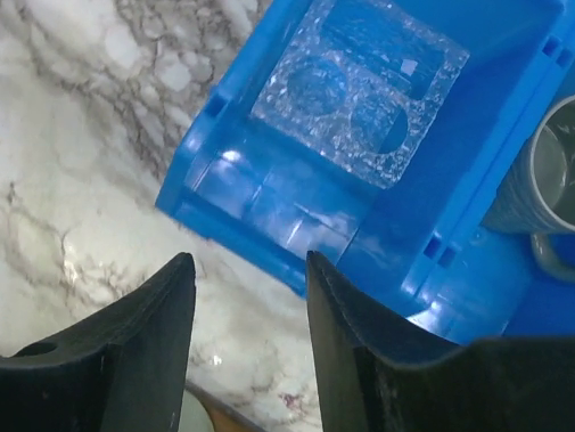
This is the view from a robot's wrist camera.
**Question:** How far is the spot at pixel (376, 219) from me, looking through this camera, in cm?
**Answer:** ~33.6 cm

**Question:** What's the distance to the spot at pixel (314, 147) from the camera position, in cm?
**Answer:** ~28.4 cm

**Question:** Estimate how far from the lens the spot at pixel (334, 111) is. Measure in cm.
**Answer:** ~27.1 cm

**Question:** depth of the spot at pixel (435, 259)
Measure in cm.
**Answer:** ~25.2 cm

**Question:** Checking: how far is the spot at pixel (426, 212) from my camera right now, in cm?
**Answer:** ~26.9 cm

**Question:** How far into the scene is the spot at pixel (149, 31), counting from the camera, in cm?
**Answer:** ~33.0 cm

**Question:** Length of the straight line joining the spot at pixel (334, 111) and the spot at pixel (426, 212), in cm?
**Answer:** ~8.2 cm

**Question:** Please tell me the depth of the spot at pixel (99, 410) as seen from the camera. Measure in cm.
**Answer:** ~6.4 cm

